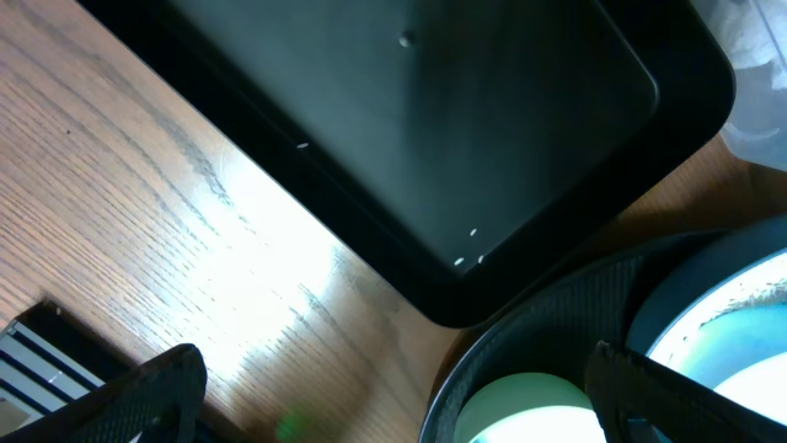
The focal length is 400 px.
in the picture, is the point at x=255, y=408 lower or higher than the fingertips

lower

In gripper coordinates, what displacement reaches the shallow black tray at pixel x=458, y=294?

3.9 centimetres right, 7.9 centimetres down, 13.6 centimetres forward

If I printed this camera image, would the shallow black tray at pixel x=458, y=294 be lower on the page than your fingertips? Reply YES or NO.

NO

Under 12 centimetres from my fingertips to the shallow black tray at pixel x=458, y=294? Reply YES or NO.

NO

